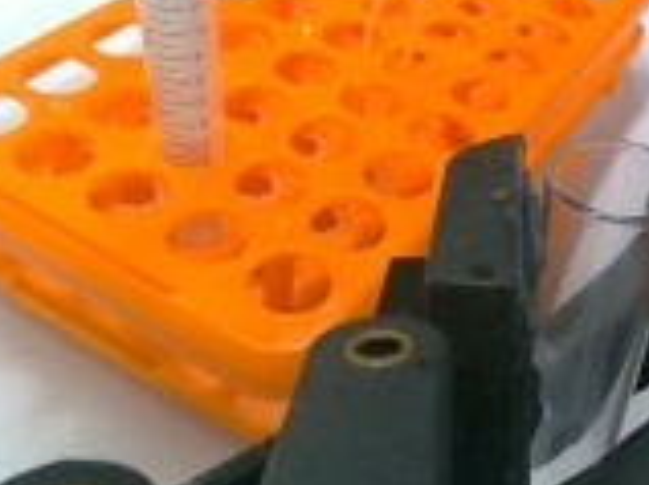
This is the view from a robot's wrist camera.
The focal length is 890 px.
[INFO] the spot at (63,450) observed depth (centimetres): 22.4
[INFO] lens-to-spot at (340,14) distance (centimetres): 27.3
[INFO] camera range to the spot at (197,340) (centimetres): 19.1
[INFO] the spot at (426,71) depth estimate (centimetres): 26.1
